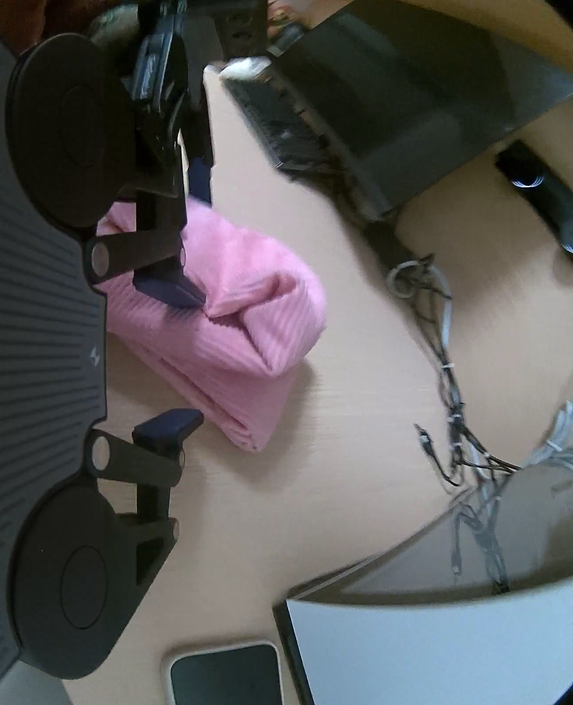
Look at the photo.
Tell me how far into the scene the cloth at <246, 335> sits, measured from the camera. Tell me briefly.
Approximately 15.5 cm.

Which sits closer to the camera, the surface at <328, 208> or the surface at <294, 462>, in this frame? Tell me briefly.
Closer: the surface at <294, 462>

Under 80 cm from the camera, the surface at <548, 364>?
yes

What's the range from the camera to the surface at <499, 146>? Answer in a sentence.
It's 39.3 cm away.

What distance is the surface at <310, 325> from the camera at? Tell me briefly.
About 15.7 cm from the camera.

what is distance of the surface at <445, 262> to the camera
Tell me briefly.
Maybe 49.6 cm.

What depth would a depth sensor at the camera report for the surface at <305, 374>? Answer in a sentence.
I'd estimate 28.2 cm.

